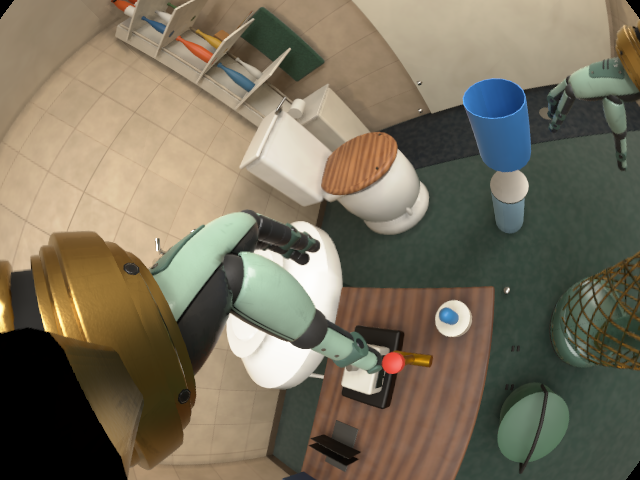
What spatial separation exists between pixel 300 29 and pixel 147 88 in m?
1.187

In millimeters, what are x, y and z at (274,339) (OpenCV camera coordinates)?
(-130, 285, 622)

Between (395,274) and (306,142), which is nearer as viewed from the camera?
(306,142)

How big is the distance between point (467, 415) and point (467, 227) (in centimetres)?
118.7

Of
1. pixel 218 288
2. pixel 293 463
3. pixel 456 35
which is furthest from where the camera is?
pixel 293 463

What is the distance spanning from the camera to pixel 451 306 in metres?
0.386

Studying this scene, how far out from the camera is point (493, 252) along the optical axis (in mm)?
1060

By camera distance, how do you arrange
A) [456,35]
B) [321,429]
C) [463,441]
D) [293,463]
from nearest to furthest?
[463,441], [321,429], [456,35], [293,463]

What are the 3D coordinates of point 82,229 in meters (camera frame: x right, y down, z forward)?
(-1.279, -0.057, 0.796)

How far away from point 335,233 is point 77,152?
2.014m

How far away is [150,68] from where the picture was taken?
103.7cm

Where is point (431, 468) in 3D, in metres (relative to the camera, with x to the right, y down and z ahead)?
(0.227, 0.465, 0.273)

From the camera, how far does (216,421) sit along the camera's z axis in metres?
1.184

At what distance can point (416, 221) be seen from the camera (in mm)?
1459

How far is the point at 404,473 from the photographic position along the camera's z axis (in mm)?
299

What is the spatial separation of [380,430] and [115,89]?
2.088m

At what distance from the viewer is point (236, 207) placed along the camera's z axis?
1.554 meters

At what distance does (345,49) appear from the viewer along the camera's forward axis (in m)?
1.384

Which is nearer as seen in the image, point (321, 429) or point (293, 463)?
point (321, 429)

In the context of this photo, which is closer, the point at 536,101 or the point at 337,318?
the point at 337,318

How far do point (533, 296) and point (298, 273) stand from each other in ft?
3.838

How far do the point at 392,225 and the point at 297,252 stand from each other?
4.675 feet

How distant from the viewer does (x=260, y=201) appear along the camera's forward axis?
5.597 feet
